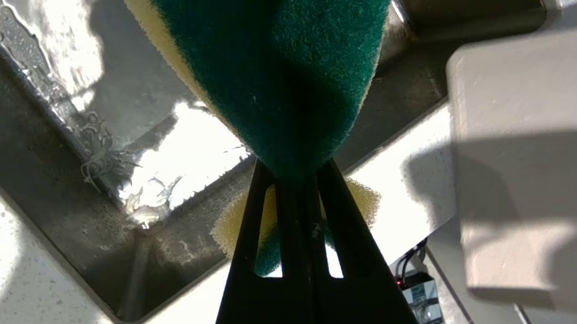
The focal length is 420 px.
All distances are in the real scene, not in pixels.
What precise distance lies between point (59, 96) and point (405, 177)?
0.401 meters

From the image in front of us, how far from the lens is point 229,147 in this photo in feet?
1.821

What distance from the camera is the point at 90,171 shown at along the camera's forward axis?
0.504 meters

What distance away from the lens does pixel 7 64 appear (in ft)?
1.500

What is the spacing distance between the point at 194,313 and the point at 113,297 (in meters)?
0.077

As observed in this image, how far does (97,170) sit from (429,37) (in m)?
0.448

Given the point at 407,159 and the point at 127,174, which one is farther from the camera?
the point at 127,174

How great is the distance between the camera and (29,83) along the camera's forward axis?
47.5 centimetres

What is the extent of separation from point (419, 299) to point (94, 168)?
85.5 cm

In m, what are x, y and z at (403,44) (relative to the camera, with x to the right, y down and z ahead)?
(0.148, -0.154, 0.562)

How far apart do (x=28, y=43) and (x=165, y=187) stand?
23.4cm

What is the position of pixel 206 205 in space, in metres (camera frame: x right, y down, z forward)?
(-0.106, 0.056, 0.528)

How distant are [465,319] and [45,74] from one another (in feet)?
4.113

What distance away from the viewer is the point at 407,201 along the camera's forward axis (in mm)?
400

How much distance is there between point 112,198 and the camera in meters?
0.518

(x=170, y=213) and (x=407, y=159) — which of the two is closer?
(x=407, y=159)

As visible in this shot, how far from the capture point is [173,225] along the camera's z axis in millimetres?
532

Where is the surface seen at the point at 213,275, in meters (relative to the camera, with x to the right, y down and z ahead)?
(-0.068, 0.101, 0.370)

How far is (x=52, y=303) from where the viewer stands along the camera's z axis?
333 mm

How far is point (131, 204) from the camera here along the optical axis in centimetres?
52.5
